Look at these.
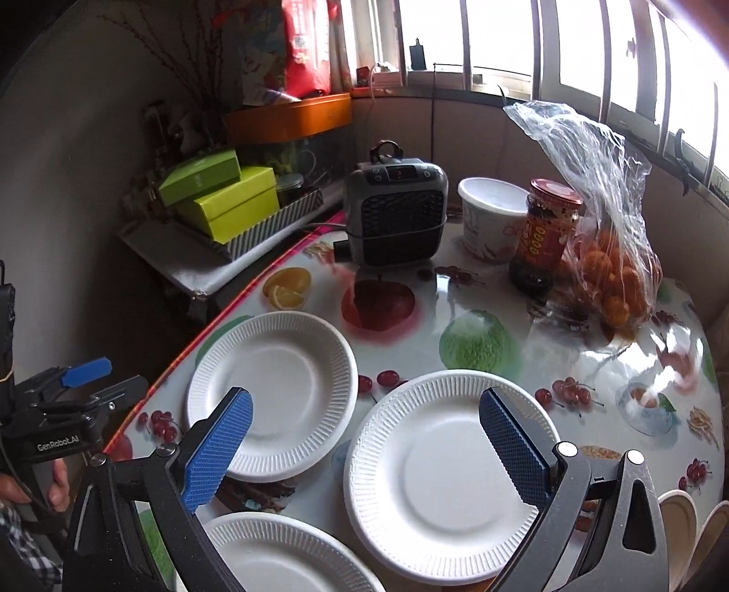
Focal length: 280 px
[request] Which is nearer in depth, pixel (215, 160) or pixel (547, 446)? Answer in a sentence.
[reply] Pixel (547, 446) sits closer.
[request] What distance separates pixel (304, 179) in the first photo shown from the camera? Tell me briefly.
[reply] 53.2 centimeters from the camera.
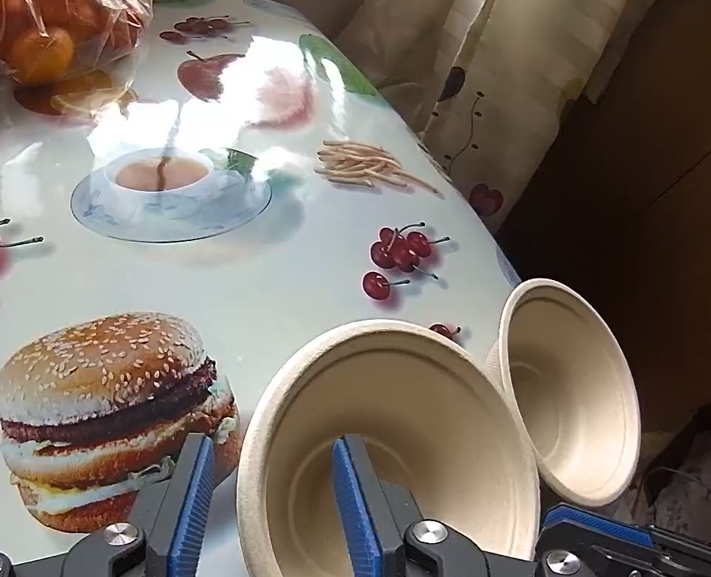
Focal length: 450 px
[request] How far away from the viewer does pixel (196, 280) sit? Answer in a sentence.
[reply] It's 19.6 centimeters away.
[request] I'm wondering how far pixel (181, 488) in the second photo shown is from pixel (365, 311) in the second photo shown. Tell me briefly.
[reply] Somewhere around 16.5 centimeters.
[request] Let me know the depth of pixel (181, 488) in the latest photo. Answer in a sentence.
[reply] That's 8.4 centimeters.
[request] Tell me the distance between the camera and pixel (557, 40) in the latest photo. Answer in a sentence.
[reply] I'd estimate 39.5 centimeters.
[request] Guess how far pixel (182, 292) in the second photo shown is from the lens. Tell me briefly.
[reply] Depth: 18.9 centimeters.
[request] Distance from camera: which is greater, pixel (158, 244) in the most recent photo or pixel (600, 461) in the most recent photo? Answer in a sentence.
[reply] Pixel (600, 461) in the most recent photo is further.
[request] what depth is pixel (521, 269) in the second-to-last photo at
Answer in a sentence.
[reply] I'd estimate 30.7 centimeters.
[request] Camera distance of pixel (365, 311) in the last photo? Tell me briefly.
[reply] 24.1 centimeters from the camera.
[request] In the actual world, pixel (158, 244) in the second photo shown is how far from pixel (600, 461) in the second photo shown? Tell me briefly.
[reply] About 27.2 centimeters, straight-line.
